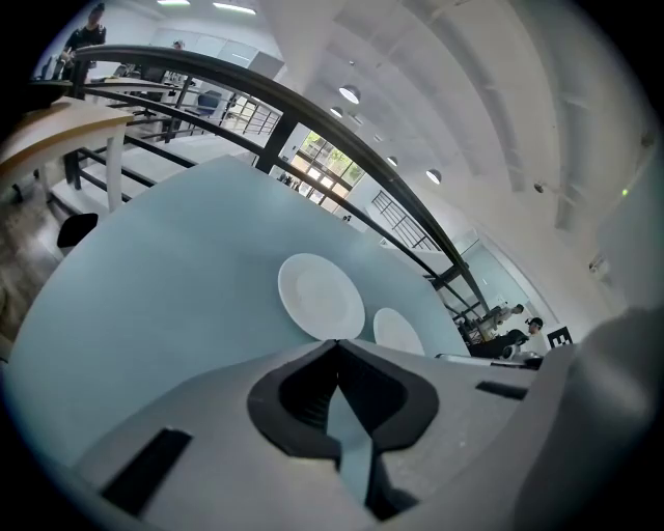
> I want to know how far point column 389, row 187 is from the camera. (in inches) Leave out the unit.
24
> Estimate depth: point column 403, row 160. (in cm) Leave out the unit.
560
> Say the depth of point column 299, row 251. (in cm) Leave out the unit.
28
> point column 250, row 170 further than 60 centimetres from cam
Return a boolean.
False
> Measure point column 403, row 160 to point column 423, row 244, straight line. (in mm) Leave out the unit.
3796
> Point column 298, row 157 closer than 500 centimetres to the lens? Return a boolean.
False
